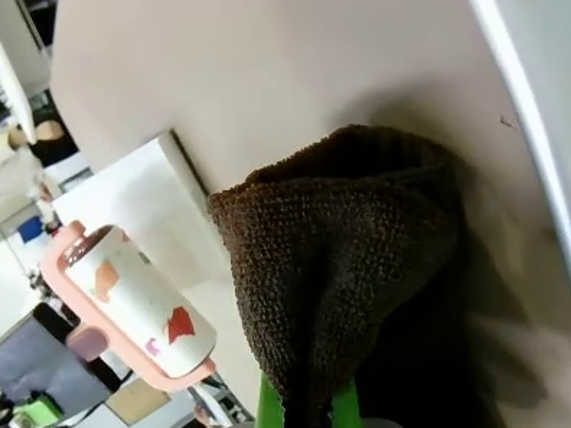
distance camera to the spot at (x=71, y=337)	0.335m
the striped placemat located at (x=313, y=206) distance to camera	Not visible
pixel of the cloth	(x=346, y=255)
